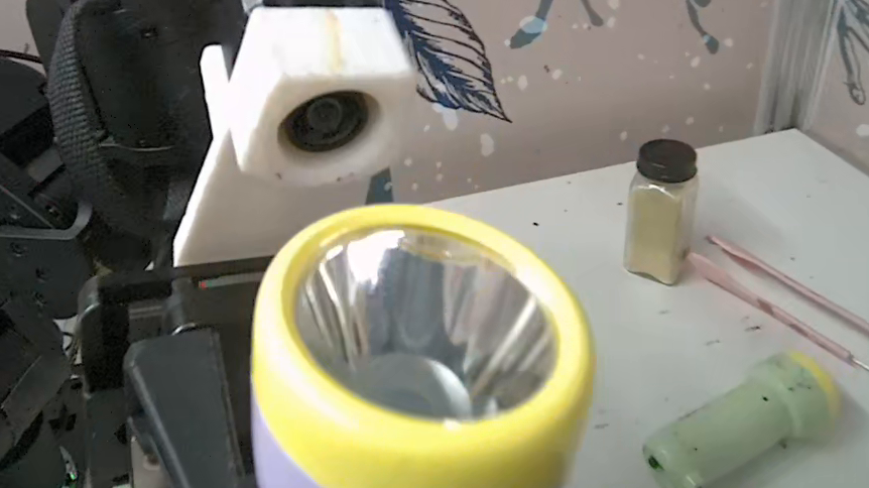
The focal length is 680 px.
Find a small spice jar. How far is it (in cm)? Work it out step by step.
Position in the image: (663, 189)
Opposite edges: (651, 277), (670, 139)
Span in the image = √((670 − 651)² + (277 − 139)²) = 139 px
Actual span ≈ 10.9 cm
Distance from the camera = focal length × actual span ÷ span in the image = 680 × 10.9 ÷ 139 = 53.3 cm
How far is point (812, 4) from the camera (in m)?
0.706
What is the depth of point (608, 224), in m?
0.638
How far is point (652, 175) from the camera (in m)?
0.529
